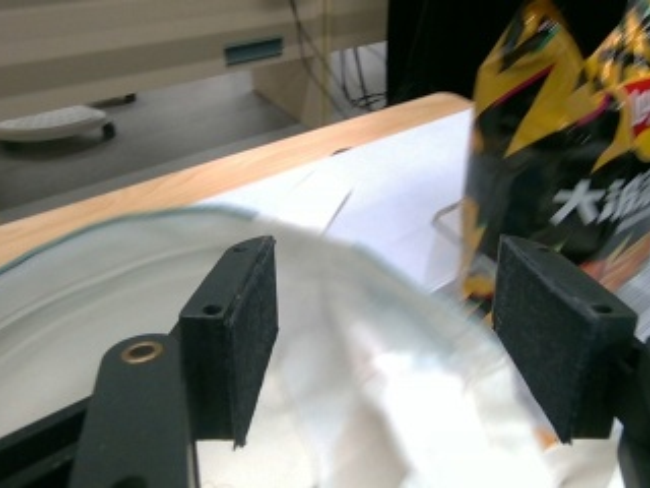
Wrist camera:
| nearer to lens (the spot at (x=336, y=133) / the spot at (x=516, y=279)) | the spot at (x=516, y=279) |
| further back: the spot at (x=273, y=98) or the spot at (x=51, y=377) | the spot at (x=273, y=98) |
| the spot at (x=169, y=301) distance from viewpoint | 0.325m |
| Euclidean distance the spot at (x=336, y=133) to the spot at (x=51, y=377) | 0.406m |
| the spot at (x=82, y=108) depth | 1.716m |
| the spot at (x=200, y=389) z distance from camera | 0.072m |
